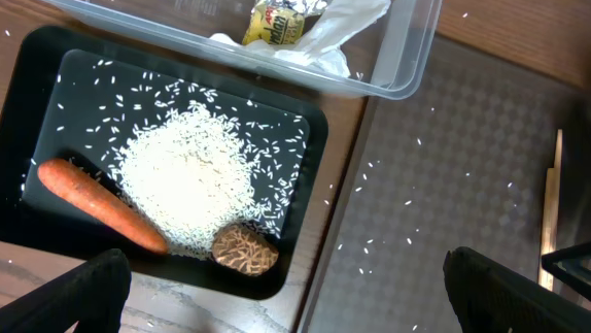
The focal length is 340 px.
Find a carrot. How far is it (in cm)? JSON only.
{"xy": [70, 184], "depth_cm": 29.7}
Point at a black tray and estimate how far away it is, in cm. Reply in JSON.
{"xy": [24, 218], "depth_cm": 31.6}
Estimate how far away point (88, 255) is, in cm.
30.8
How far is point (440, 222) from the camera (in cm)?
36.2
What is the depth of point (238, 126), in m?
0.336
